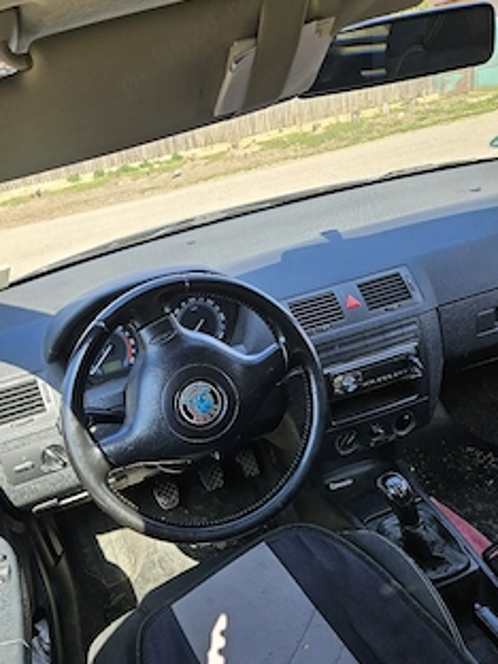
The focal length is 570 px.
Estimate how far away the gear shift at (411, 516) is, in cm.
94.3
